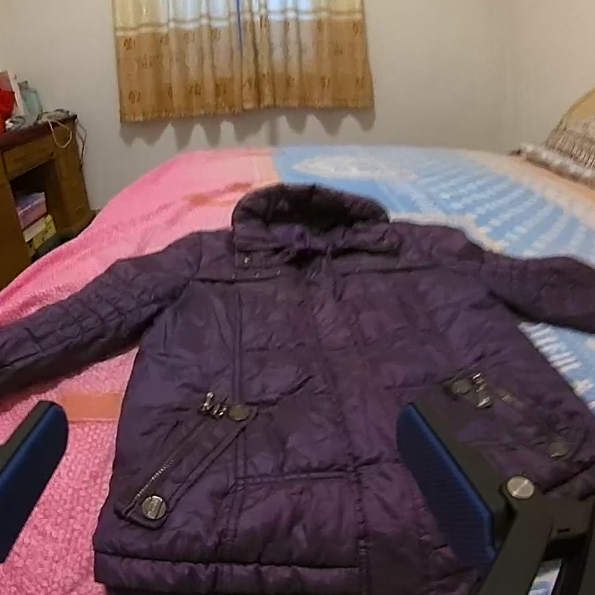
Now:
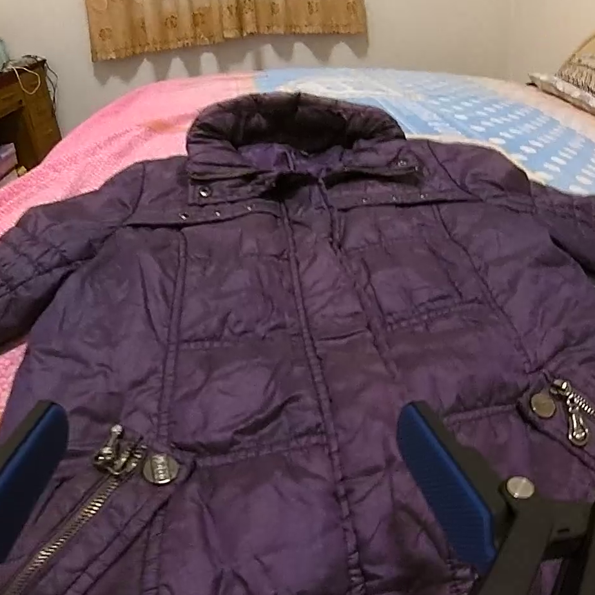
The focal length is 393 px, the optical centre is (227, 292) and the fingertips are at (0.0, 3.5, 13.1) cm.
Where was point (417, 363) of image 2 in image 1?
[383, 362]
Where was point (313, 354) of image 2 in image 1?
[322, 357]
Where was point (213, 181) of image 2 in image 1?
[253, 251]
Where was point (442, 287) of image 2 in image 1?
[403, 322]
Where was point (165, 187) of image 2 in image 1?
[218, 253]
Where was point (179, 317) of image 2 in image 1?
[240, 337]
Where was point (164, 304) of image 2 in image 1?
[230, 328]
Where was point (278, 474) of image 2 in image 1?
[305, 414]
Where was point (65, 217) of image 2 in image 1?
[147, 269]
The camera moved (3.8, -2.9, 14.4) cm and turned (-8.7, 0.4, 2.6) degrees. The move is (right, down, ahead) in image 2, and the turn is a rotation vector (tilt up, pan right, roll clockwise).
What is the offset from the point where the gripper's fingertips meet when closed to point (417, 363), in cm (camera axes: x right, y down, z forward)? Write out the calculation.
Same point in image 1: (383, 362)
Lens distortion: noticeable, but triangulation still works here
With the camera's turn undone = (383, 362) rotated by (8.7, -0.4, -2.6) degrees = (379, 295)
Parallax in y = 295 - 363 = -68 px
Pixels from centre = 295 - 292 = 3 px
Depth = (focal length · move down - pixels from centre · move ahead) / parallax = (393 · (-2.9) - 3 · 14.4) / (-68) = (-1139.7 - 43.2) / (-68) = -1182.9 / (-68) = 17.4 cm
Right of the camera ≈ 9.3 cm
Down from the camera ≈ 3.4 cm
From the fingertips = (right, down, depth) - fingertips = (9.3, 3.4, 17.4) - (0.0, 3.5, 13.1) = (9.3, -0.1, 4.3) cm
Would the fingertips close on that exact spot? no
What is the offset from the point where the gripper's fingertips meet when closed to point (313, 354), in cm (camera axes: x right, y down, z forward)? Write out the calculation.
Same point in image 1: (322, 357)
Lens distortion: small
With the camera's turn undone = (322, 357) rotated by (8.7, -0.4, -2.6) degrees = (319, 292)
Parallax in y = 292 - 354 = -62 px
Pixels from centre = 292 - 292 = 0 px
Depth = (focal length · move down - pixels from centre · move ahead) / parallax = (393 · (-2.9) - 0 · 14.4) / (-62) = (-1139.7 - 0) / (-62) = -1139.7 / (-62) = 18.4 cm
Right of the camera = (x - centre x) · depth / focal length = (313 - 227) · 18.4 / 393 = 4.0 cm
Down from the camera = (y - centre y) · depth / focal length = (354 - 292) · 18.4 / 393 = 2.9 cm
From the fingertips = (right, down, depth) - fingertips = (4.0, 2.9, 18.4) - (0.0, 3.5, 13.1) = (4.0, -0.6, 5.3) cm
Would the fingertips close on that exact spot? no
